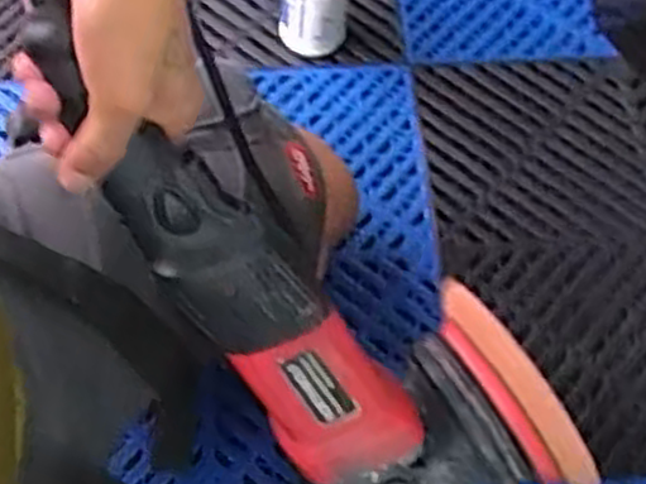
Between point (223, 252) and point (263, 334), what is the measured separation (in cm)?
5.2

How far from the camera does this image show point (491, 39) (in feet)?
3.013

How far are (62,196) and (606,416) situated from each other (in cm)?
46.5

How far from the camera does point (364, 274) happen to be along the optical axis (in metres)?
0.776

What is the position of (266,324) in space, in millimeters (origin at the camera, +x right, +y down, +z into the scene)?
(-29, 42, 464)

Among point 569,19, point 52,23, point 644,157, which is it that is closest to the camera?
point 52,23

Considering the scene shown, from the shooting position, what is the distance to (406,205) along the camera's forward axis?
32.02 inches

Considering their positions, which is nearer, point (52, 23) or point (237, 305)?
point (52, 23)

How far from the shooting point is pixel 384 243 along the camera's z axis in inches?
31.36

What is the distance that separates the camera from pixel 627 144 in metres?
0.860

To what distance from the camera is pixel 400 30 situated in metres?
0.905

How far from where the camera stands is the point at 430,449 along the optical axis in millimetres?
549

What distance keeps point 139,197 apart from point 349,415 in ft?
0.585

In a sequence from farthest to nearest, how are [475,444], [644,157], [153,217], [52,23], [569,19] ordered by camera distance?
[569,19]
[644,157]
[475,444]
[153,217]
[52,23]

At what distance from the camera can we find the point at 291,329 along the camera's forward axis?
1.539ft

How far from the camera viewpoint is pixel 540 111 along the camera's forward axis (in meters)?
0.876

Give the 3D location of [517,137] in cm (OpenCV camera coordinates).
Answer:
(17.6, -9.5, 85.9)

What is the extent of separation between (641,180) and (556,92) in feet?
0.374

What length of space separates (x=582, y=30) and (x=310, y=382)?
1.952 ft

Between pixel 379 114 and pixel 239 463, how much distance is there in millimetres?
349

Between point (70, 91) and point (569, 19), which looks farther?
point (569, 19)

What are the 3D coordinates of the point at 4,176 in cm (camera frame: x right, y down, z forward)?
(-18.6, -3.8, 52.8)

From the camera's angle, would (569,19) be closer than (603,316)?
No
